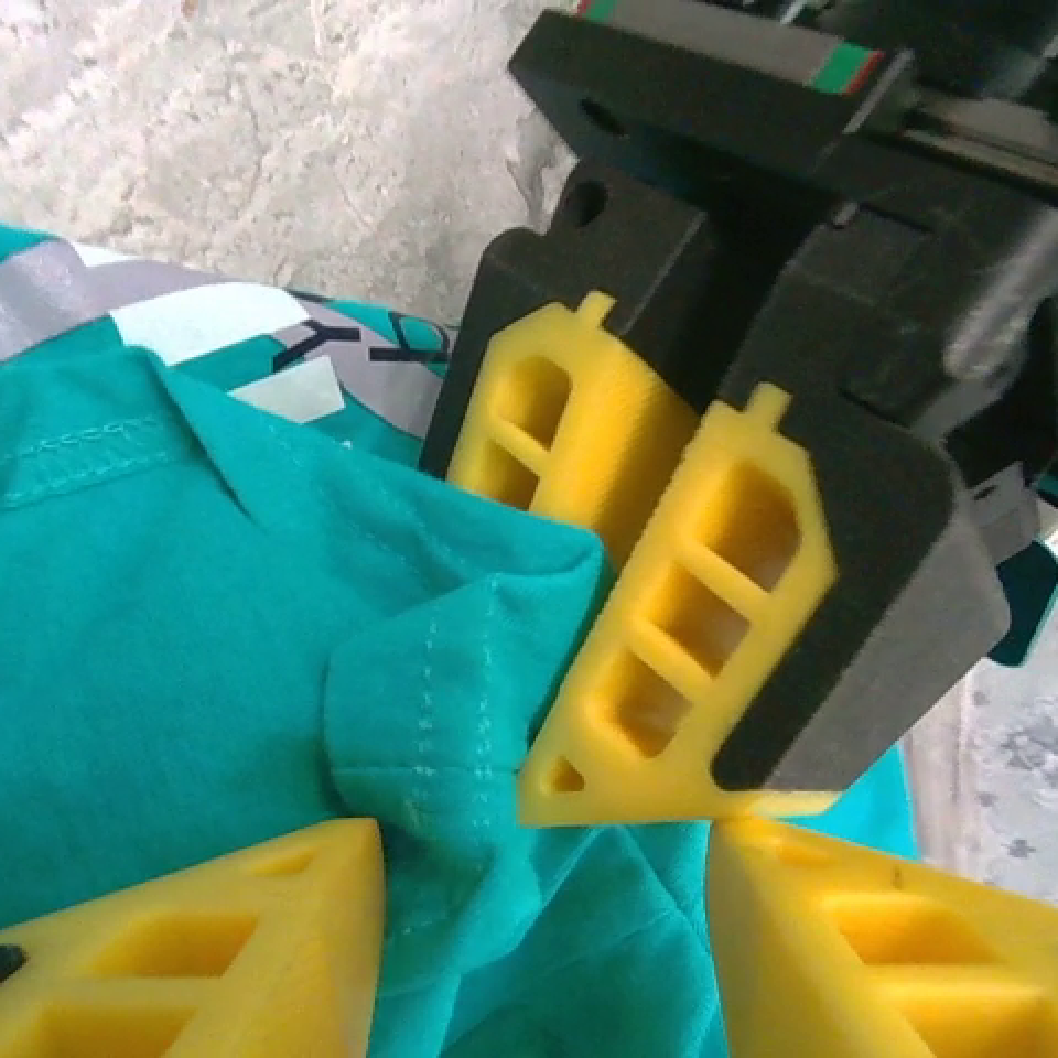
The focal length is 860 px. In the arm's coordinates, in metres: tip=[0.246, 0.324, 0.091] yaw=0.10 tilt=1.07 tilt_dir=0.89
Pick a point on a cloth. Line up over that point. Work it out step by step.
Cloth: pixel (153, 629)
Going straight down, the gripper lands at: (464, 848)
Error right in the picture: about -0.022 m
Error up in the picture: about 0.026 m
Picture right, in the arm's axes = (cos(yaw), sin(yaw)) = (cos(0.10), sin(0.10)) = (0.995, 0.100)
Picture up, in the arm's axes = (-sin(yaw), cos(yaw)) = (-0.100, 0.995)
Move = error right * picture right + error up * picture up = -0.022 * (0.995, 0.100) + 0.026 * (-0.100, 0.995) = (-0.024, 0.024) m
Goal = tip + move = (0.246, 0.324) + (-0.024, 0.024) = (0.222, 0.348) m
Distance to move = sqrt((-0.024)^2 + 0.024^2) = 0.034 m
Lined up before the move (within 0.02 m)? 0.034 >= 0.02, so no
